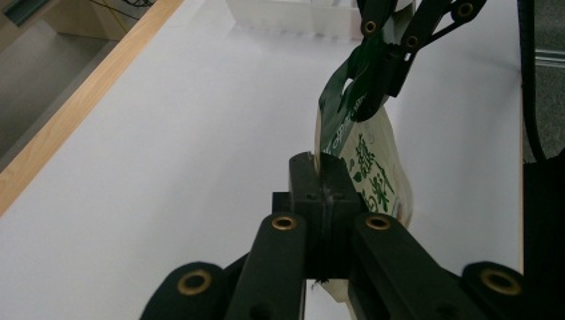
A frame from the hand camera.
larger camera distance the spot at (x=49, y=228) or the spot at (x=29, y=128)	The spot at (x=29, y=128).
the spot at (x=365, y=116) distance to camera	15.8 centimetres.
depth to the spot at (x=457, y=251)	23.0 centimetres.
the spot at (x=351, y=84) depth	11.7 centimetres.
the spot at (x=515, y=258) camera distance	22.1 centimetres.
depth at the spot at (x=227, y=20)	44.3 centimetres.
estimated 3D distance, the spot at (x=351, y=84) to the spot at (x=365, y=116)	4.6 centimetres.
3D distance between the spot at (x=29, y=128) and the spot at (x=49, y=228)	137.0 centimetres.
